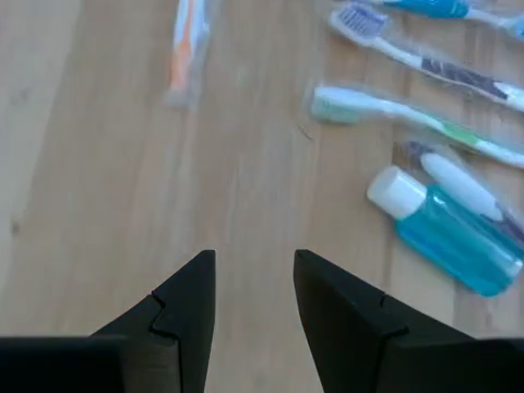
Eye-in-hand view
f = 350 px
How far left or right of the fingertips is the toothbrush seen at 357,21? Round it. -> My estimate is 0.07 metres right.
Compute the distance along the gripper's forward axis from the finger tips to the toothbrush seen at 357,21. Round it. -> Approx. 0.12 metres.
